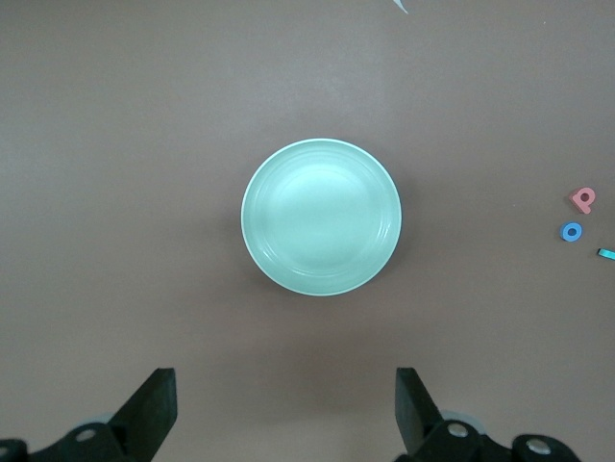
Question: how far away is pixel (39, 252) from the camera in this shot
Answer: 49.8cm

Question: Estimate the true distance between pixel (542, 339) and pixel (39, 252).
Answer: 70.3cm

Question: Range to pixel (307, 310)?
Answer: 51.4cm

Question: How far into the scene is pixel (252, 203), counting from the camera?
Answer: 46.3cm

